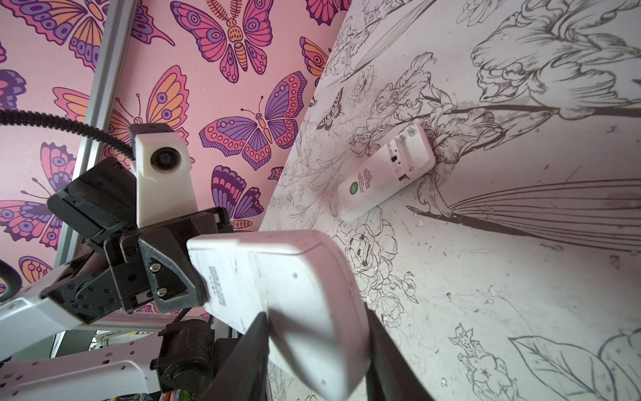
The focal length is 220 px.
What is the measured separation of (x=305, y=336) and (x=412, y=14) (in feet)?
1.246

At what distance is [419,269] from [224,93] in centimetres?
53.7

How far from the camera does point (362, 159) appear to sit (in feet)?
1.027

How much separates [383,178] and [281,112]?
0.428m

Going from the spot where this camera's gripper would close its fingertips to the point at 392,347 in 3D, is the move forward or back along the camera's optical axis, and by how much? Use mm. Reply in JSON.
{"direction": "back", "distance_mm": 22}

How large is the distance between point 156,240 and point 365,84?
1.105 ft

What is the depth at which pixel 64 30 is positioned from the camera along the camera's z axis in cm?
41.4

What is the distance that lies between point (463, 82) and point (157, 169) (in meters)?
0.281

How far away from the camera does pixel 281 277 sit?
80mm

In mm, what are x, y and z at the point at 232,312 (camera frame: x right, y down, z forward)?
(-46, 62, 126)

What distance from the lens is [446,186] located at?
19.8cm

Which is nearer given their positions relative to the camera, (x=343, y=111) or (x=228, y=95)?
(x=343, y=111)

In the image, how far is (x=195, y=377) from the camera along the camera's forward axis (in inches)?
13.20

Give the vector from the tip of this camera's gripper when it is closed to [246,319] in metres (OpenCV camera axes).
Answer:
(-0.033, 0.008, 0.019)

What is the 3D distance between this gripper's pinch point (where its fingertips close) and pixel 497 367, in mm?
131

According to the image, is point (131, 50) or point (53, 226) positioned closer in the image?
point (131, 50)

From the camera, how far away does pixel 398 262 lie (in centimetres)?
22.0

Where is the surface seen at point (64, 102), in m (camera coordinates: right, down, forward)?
(-0.495, -0.172, 0.447)

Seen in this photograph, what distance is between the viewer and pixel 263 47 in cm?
53.1

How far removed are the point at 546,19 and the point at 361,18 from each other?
341mm

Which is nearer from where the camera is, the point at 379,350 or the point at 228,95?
the point at 379,350

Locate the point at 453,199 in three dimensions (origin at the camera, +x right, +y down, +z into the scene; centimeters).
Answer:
(11.7, 0.4, 19.0)

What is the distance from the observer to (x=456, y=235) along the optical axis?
7.10 inches

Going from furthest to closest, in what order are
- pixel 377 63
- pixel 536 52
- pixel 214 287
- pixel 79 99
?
pixel 79 99 > pixel 377 63 > pixel 536 52 > pixel 214 287

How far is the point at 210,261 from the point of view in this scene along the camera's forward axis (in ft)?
0.433

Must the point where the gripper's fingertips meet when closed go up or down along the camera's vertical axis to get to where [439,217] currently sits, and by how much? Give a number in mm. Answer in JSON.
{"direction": "up", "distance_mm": 32}

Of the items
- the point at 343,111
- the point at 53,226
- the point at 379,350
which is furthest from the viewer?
the point at 53,226
